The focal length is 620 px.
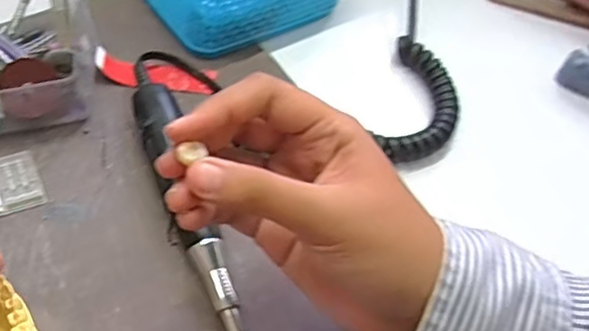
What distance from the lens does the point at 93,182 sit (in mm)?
339

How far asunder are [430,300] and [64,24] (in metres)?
0.25

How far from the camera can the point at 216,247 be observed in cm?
31.7

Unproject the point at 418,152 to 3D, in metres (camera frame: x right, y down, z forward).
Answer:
(0.071, -0.008, 0.397)

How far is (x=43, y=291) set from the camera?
0.976 ft

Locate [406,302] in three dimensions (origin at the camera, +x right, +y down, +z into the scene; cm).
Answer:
(4.1, 5.3, 25.0)

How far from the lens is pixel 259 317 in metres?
0.32

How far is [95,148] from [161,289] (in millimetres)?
98

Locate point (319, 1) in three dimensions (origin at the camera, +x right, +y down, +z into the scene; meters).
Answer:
(0.015, -0.116, 0.450)

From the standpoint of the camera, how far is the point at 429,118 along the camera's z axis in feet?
1.40

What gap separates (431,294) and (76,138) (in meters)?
0.22

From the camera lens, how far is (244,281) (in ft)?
1.08

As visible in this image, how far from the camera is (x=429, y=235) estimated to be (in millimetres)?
252

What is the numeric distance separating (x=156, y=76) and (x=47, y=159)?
0.09 meters

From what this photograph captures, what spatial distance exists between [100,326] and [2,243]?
70mm

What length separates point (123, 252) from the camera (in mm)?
319

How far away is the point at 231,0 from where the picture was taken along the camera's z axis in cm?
38.7
